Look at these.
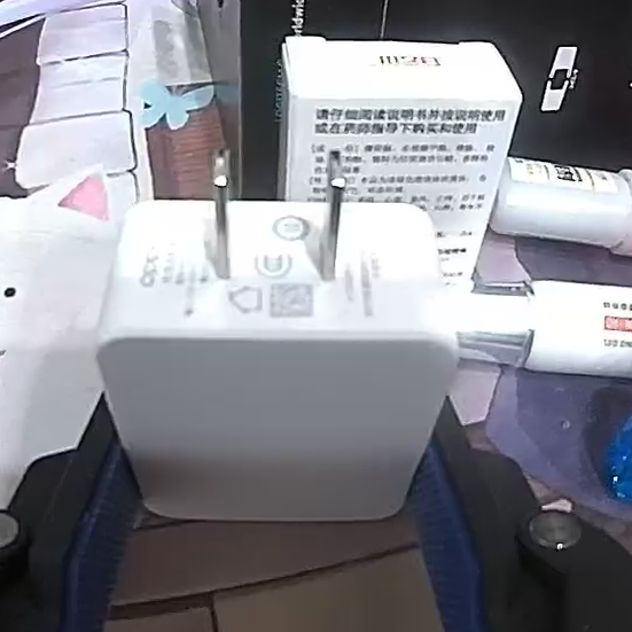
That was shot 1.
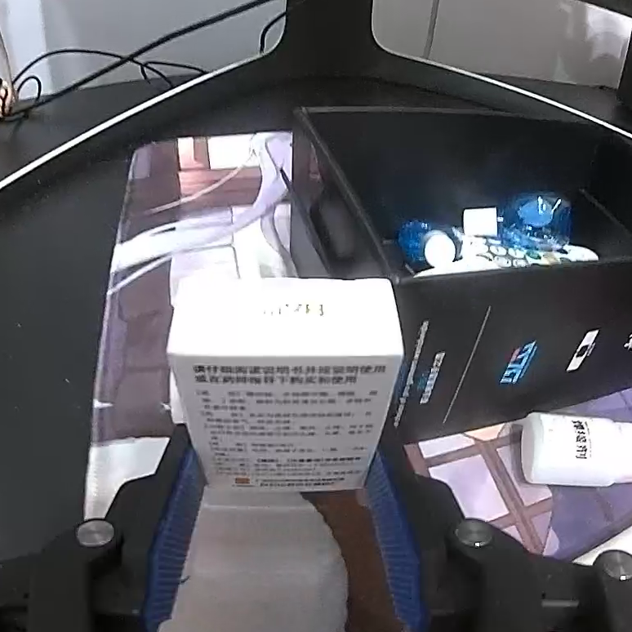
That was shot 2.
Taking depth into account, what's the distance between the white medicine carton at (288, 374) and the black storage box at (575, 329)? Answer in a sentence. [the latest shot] The distance is about 10.6 cm.
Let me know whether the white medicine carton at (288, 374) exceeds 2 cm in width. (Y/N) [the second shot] Y
